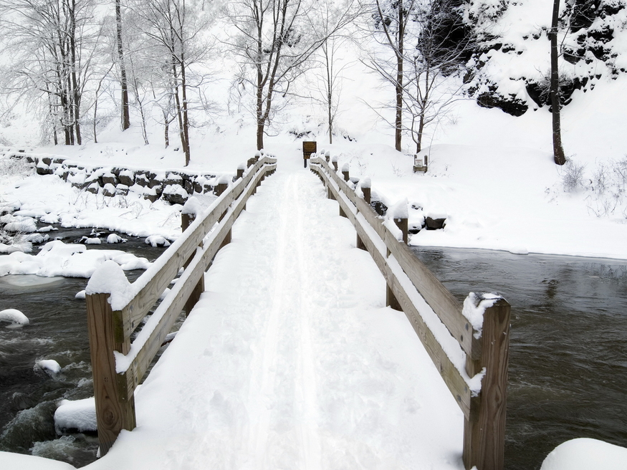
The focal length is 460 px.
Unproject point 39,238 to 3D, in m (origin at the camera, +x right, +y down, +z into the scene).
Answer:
(-7.26, 0.08, 11.77)

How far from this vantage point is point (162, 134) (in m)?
29.0

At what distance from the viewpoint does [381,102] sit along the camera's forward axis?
29.7 metres

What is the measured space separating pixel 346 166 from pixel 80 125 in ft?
86.5

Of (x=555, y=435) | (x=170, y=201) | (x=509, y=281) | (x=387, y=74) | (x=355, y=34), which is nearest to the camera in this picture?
(x=555, y=435)

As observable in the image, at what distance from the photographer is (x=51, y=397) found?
438 centimetres

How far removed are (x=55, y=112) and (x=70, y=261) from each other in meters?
22.1

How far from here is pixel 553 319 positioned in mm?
6093

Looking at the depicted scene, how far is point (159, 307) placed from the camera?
123 inches

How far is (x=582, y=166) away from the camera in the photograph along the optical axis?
15.8 metres

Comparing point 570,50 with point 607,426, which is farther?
point 570,50

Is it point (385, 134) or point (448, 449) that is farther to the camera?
point (385, 134)

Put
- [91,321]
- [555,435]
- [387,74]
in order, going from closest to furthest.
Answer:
1. [91,321]
2. [555,435]
3. [387,74]

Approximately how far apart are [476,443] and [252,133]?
27.4m

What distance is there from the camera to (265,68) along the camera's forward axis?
26.7 meters

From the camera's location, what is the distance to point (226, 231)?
6555 millimetres

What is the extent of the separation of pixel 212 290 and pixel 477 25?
2697 centimetres

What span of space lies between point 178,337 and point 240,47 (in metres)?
21.7

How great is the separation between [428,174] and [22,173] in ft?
64.9

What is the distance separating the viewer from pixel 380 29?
2640cm

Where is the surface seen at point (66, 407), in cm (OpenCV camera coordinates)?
(-211, 147, 381)

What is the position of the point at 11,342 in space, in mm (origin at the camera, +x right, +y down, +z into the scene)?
(-3844, 1361, 5640)

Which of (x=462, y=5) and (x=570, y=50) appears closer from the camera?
(x=570, y=50)
